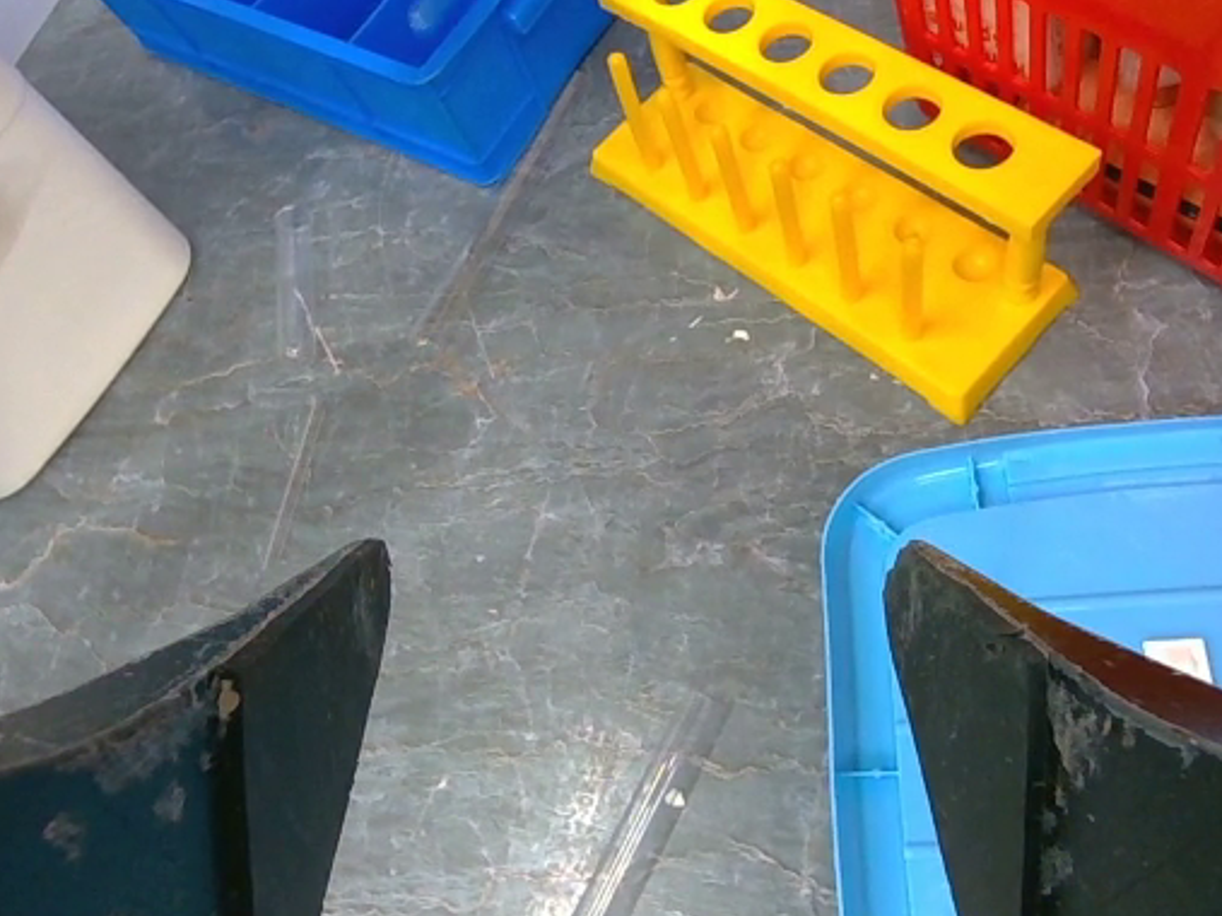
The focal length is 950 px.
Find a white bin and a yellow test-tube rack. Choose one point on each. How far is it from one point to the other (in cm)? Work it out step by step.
White bin: pixel (32, 268), depth ≈ 45.9 cm
Yellow test-tube rack: pixel (888, 196), depth ≈ 42.9 cm
Gap across the image ≈ 41.2 cm
Depth gap = 45.9 - 42.9 = 3.0 cm
Straight-line distance = sqrt(gap across the image^2 + depth gap^2) = sqrt(41.2^2 + 3.0^2) = 41.3 cm
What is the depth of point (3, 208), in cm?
43.6
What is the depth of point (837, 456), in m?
0.40
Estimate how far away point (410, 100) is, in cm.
46.9
